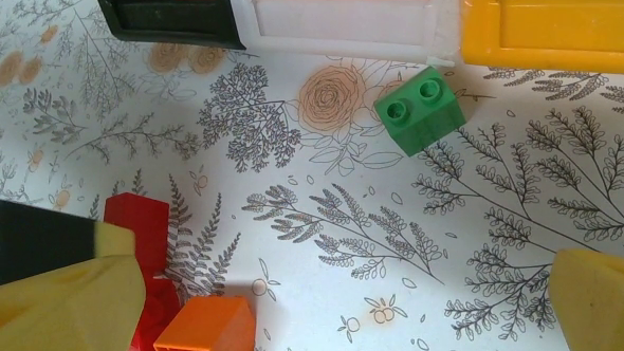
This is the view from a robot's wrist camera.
lateral correction for the yellow bin near [592, 24] ... right
fingertips to the white bin near [338, 24] (inches; positive means right and down and forward) ... (-0.1, -1.1, 5.0)
required lateral move for the green brick ... right
TCP to the yellow bin near [592, 24] along tool axis (inches) ... 3.0
Tool tip up/down in camera frame to the yellow bin near [592, 24] ... up
